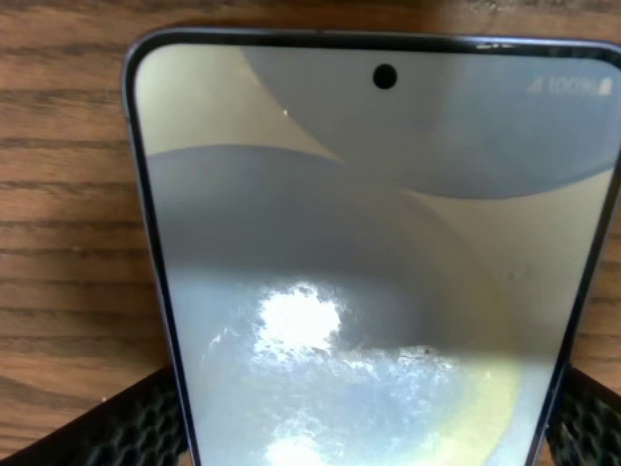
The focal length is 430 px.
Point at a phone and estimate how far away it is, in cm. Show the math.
Pixel: (380, 171)
Edge pixels: (151, 252), (599, 252)
Size in pixels = 599 − 151 = 448 px
Real size ≈ 7.7 cm
Depth = focal length × real size / size in pixels = 430 × 7.7 / 448 = 7.4 cm
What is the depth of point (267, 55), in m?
0.062
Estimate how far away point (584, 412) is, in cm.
7.7
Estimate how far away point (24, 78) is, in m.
0.068
